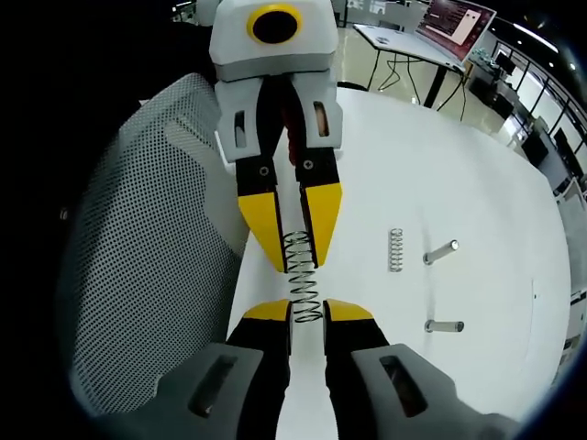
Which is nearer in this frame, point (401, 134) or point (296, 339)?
point (296, 339)

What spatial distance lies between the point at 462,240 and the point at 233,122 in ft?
1.036

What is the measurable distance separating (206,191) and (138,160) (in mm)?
92

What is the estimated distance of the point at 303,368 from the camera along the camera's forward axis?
0.155 meters

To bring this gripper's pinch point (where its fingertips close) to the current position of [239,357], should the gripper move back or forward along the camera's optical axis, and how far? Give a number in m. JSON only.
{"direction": "back", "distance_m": 0.074}

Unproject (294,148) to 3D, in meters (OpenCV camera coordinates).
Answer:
(-0.004, -0.042, 0.115)

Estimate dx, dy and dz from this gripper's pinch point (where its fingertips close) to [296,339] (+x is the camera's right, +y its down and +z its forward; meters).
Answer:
(-0.008, 0.065, 0.045)

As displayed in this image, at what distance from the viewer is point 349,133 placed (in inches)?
12.08

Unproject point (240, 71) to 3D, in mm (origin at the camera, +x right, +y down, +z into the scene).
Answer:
(-35, -84, 87)

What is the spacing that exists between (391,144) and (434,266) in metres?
0.213

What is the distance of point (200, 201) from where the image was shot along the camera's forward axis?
0.196 metres

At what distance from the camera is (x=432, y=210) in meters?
0.237

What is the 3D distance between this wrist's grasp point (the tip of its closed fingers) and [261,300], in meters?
0.085

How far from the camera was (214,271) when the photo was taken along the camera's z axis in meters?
0.211

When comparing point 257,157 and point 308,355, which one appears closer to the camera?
point 257,157

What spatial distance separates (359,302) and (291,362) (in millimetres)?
97

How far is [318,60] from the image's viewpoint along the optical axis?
0.086 m

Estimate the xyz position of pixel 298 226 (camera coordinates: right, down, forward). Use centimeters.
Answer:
(-0.3, 1.2, 22.9)

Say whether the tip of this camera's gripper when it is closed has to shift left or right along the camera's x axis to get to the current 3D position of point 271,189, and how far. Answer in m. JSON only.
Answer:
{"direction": "left", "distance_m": 0.020}

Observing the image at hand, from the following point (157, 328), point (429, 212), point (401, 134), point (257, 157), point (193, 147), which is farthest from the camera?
point (401, 134)

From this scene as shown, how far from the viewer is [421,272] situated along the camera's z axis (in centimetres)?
19.8

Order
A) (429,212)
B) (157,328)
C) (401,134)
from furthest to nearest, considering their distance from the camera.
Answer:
(401,134) > (429,212) > (157,328)

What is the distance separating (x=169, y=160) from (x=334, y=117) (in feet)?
0.515

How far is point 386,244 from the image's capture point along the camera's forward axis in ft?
0.712

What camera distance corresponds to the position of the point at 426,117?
34.9cm

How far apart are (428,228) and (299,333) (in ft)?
0.690

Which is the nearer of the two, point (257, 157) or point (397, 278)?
point (257, 157)
